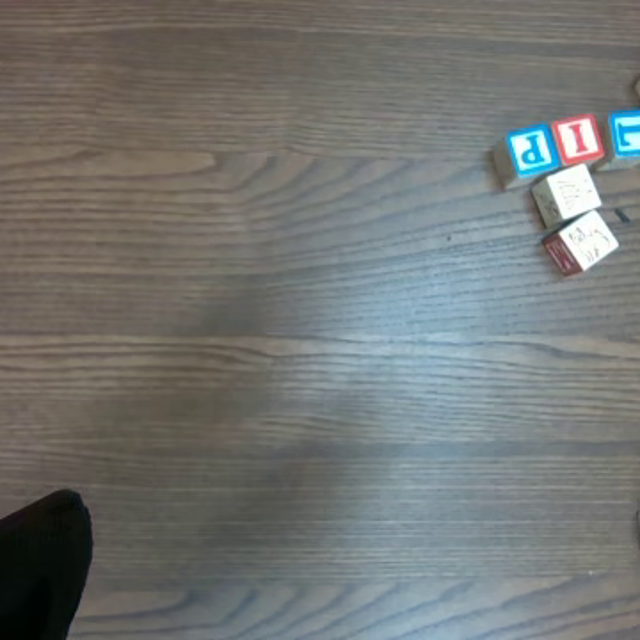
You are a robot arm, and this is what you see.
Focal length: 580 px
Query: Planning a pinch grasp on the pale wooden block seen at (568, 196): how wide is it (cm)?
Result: 3.7
